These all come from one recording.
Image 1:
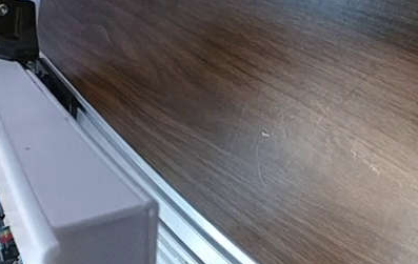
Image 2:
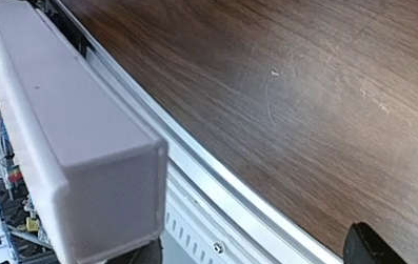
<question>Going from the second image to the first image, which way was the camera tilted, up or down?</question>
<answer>up</answer>
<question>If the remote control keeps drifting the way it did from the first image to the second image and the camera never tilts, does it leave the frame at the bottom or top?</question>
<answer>top</answer>
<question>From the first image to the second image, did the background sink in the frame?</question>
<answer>no</answer>
